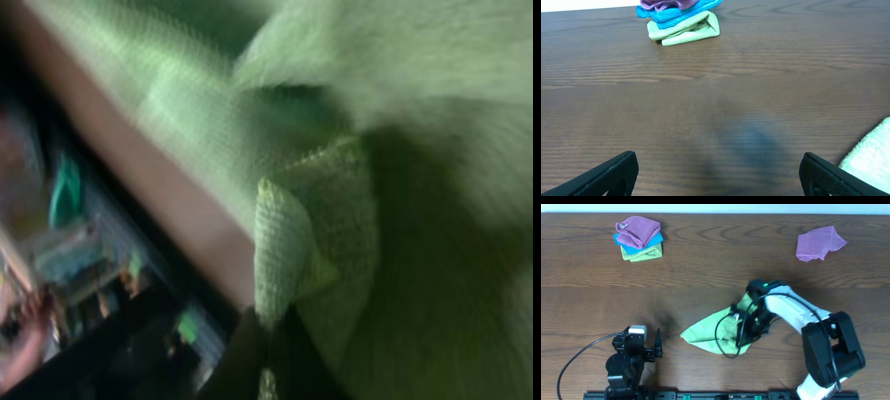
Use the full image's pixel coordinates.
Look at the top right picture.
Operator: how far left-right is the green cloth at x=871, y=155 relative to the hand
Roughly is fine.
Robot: 18 cm to the right to line up with the green cloth at x=871, y=155.
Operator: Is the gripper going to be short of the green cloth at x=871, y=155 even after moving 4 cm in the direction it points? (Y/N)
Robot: Y
